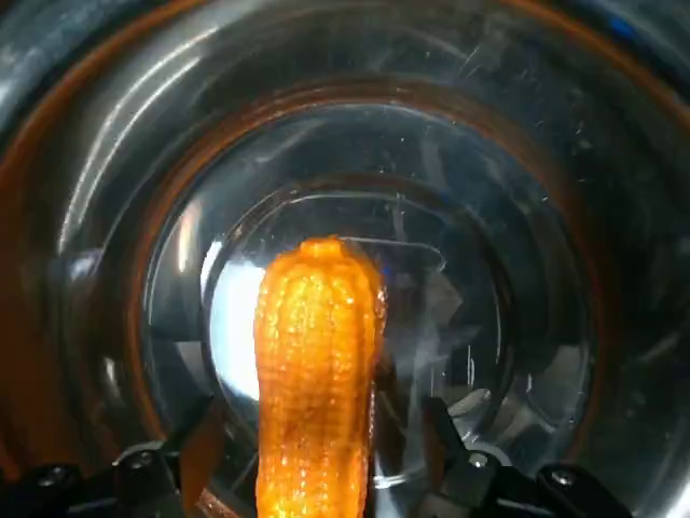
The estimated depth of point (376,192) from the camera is 18.2 cm.
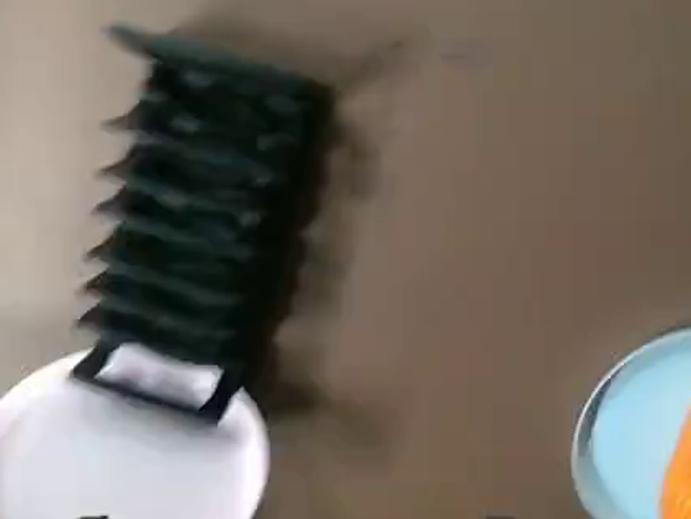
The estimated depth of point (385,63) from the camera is 42.1 cm.
